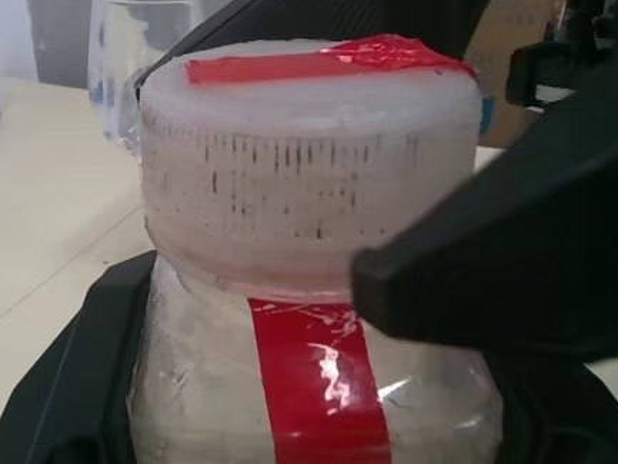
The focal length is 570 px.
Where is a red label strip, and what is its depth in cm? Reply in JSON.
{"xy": [323, 421], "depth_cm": 5.7}
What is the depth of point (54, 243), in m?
0.40
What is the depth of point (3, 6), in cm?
77.3
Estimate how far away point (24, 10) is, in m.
0.81
